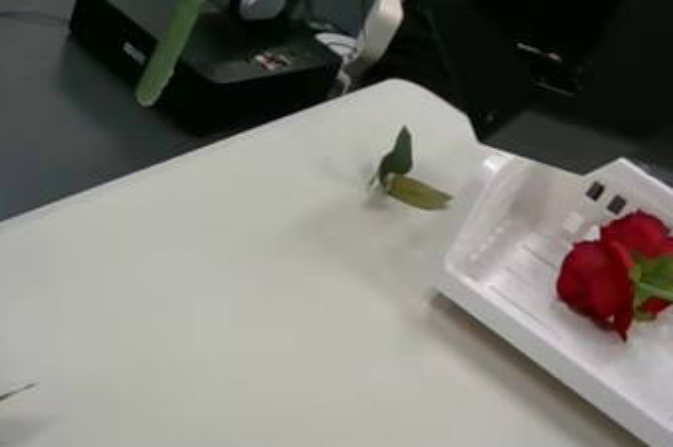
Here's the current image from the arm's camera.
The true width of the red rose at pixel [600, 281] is 2.5 inches.
